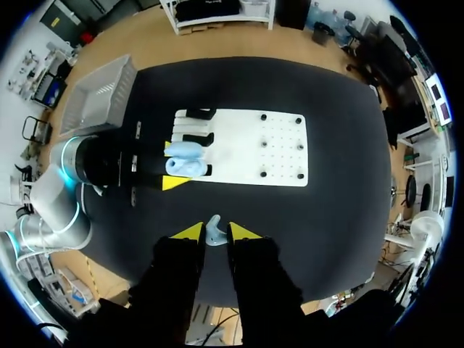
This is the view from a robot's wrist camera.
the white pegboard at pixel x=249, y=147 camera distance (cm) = 30.6
